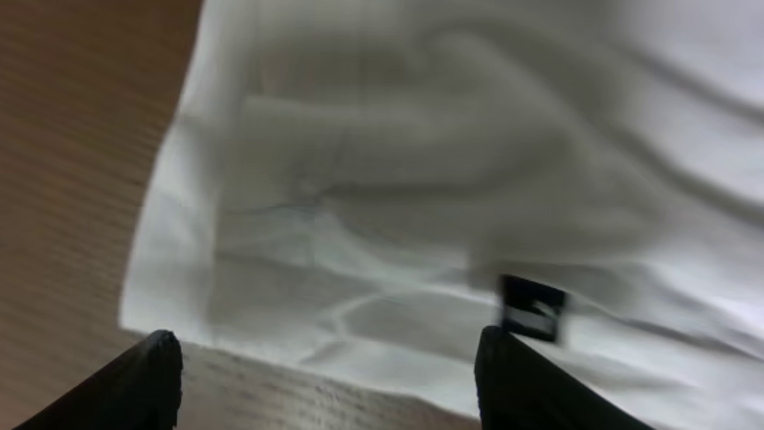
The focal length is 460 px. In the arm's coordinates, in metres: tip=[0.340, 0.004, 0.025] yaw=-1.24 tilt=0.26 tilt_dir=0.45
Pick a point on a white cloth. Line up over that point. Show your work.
White cloth: pixel (472, 111)
Spot straight below the gripper: (319, 284)
Error right in the image ≈ 0.040 m
Error up in the image ≈ 0.049 m
Image right, in the arm's axes = (cos(yaw), sin(yaw)) = (cos(-1.24), sin(-1.24)) = (0.325, -0.946)
Image up, in the arm's axes = (-sin(yaw), cos(yaw)) = (0.946, 0.325)
Move = error right * image right + error up * image up = 0.040 * (0.325, -0.946) + 0.049 * (0.946, 0.325) = (0.059, -0.022) m
Goal = tip + move = (0.340, 0.004) + (0.059, -0.022) = (0.399, -0.018) m
Length of the move = sqrt(0.059^2 + (-0.022)^2) = 0.063 m
Lined up before moving (within 0.02 m)? 0.063 >= 0.02, so no
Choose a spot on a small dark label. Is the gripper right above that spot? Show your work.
Small dark label: pixel (531, 300)
Spot straight below the gripper: (319, 284)
Error right in the image ≈ 0.059 m
Error up in the image ≈ -0.002 m
Image right, in the arm's axes = (cos(yaw), sin(yaw)) = (cos(-1.24), sin(-1.24)) = (0.325, -0.946)
Image up, in the arm's axes = (-sin(yaw), cos(yaw)) = (0.946, 0.325)
Move = error right * image right + error up * image up = 0.059 * (0.325, -0.946) + (-0.002) * (0.946, 0.325) = (0.017, -0.056) m
Goal = tip + move = (0.340, 0.004) + (0.017, -0.056) = (0.357, -0.052) m
Length of the move = sqrt(0.017^2 + (-0.056)^2) = 0.059 m
Lined up (within 0.02 m)? 0.059 >= 0.02, so no
